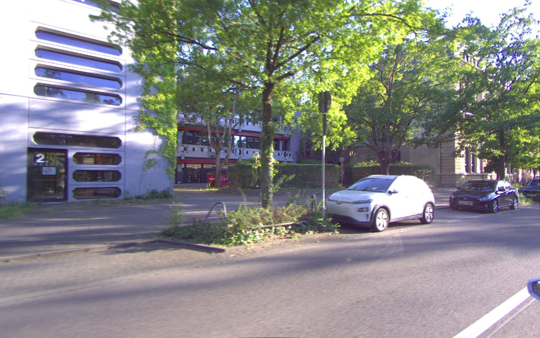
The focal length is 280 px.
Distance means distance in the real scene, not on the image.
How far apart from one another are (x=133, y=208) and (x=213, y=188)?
15.3 meters

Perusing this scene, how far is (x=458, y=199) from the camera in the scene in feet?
42.5

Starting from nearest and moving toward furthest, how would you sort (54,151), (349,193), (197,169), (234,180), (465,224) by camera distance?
(349,193) < (465,224) < (54,151) < (234,180) < (197,169)

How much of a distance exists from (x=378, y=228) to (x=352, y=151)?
44.7 m

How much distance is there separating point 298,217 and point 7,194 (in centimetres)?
1153

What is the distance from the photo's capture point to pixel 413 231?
7604 mm

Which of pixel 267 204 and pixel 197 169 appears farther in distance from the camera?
pixel 197 169

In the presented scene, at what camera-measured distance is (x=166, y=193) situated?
14003 mm

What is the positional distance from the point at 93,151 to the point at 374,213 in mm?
12190

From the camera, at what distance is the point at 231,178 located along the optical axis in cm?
2202

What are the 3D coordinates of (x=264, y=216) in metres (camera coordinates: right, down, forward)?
(-0.17, 1.05, 6.59)

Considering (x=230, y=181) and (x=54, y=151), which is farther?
(x=230, y=181)

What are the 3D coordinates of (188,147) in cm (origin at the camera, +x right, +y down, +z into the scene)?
(-1147, -312, 3784)

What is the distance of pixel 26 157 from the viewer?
1134cm

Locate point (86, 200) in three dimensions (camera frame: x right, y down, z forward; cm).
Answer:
(-813, 124, 1216)

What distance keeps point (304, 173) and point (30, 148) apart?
1529 cm

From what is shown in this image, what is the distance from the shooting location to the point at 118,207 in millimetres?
11144

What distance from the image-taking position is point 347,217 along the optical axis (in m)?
7.90

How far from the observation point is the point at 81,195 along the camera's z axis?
12512mm

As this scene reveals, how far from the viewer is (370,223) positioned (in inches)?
304

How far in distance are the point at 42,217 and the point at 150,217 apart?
11.3ft

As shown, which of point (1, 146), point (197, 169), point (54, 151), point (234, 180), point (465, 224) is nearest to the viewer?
point (465, 224)

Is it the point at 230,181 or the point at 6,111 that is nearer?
the point at 6,111
